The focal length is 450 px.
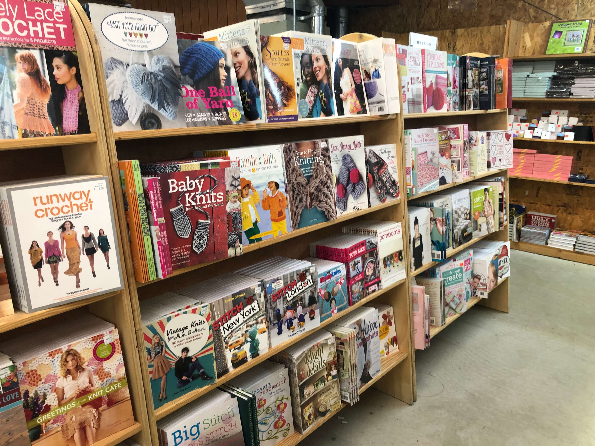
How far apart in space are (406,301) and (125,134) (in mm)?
1842

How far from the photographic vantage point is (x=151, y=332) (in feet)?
4.80

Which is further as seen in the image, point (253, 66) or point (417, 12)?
point (417, 12)

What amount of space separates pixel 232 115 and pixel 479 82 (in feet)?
7.19

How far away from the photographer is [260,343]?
1801 mm

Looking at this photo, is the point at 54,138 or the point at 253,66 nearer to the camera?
the point at 54,138

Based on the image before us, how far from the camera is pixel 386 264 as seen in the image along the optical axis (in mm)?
2420

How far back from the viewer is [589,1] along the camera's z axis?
447 centimetres

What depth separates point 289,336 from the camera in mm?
1920

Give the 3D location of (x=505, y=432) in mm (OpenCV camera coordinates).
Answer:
(1088, 1101, 2381)

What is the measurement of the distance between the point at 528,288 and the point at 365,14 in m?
3.99

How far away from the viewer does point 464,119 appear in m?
3.52

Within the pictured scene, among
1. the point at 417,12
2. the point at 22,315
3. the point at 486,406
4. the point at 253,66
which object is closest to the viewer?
the point at 22,315

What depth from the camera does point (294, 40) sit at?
5.98 feet

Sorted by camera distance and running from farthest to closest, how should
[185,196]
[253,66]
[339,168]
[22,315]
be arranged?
1. [339,168]
2. [253,66]
3. [185,196]
4. [22,315]

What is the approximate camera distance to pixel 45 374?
1.25 m

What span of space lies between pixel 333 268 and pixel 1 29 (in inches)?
59.8

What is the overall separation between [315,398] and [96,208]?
4.47ft

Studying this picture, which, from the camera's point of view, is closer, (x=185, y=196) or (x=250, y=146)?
(x=185, y=196)

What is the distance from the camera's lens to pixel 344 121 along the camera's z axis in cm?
205

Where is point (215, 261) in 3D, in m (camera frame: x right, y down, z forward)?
(-0.27, 0.13, 1.51)

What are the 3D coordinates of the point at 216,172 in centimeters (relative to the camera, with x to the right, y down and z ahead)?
(-26, -16, 145)

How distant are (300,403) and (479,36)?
4634 millimetres
